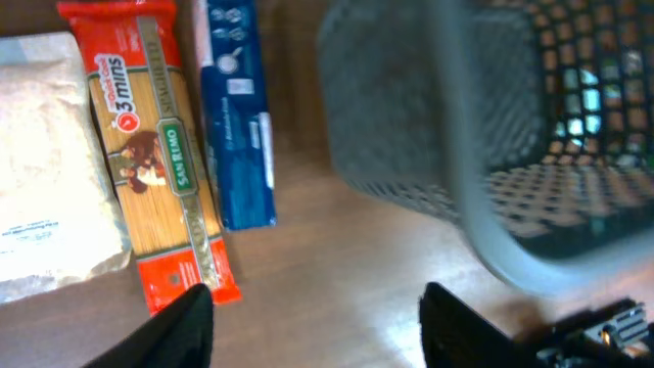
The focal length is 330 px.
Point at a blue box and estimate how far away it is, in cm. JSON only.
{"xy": [237, 117], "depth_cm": 31.3}
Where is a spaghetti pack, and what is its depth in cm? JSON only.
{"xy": [124, 30], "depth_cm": 31.6}
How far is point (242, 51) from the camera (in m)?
0.314
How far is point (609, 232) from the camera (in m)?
0.201
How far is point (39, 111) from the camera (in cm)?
30.1
